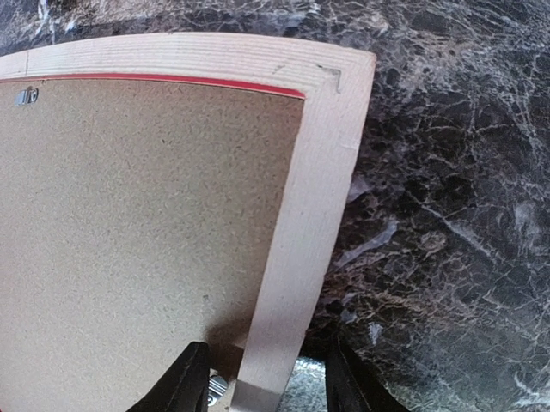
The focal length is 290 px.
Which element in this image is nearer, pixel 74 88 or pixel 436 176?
pixel 436 176

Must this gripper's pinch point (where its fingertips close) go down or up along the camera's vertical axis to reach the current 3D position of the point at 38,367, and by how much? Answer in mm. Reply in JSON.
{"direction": "down", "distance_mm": 58}

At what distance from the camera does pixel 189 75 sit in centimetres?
7.9

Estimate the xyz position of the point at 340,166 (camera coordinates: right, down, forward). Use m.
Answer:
(0.018, -0.010, 0.070)

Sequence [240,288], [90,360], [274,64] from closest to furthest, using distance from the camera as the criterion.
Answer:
1. [274,64]
2. [240,288]
3. [90,360]

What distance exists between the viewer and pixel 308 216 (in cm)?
7.4

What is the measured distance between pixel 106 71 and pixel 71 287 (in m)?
0.096

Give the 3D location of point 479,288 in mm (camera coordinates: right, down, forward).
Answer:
(72, 28, 79)

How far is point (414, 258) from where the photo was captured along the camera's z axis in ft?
0.280

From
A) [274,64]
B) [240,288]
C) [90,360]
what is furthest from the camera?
[90,360]

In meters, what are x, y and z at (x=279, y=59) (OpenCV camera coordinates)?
(0.003, -0.039, 0.071)

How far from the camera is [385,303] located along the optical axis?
89mm

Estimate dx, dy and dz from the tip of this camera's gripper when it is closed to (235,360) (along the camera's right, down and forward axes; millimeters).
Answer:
(-12, 3, 1)

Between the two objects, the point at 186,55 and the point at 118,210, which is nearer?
the point at 186,55

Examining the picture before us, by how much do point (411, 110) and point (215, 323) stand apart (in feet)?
0.312

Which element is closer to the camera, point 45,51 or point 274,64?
point 274,64

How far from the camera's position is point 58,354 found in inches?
4.94

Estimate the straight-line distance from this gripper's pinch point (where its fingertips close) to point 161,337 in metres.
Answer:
0.043

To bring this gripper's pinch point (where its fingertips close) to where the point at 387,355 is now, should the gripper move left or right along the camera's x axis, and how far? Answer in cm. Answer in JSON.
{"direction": "right", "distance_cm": 4.2}

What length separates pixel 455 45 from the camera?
0.074 m

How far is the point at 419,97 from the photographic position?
80 millimetres

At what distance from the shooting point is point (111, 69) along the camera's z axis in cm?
8.6

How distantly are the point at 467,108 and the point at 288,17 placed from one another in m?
0.068

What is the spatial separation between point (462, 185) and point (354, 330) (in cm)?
6.0

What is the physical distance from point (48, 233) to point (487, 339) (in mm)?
192

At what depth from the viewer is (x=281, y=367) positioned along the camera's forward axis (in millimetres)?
79

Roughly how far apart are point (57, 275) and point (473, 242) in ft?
0.573
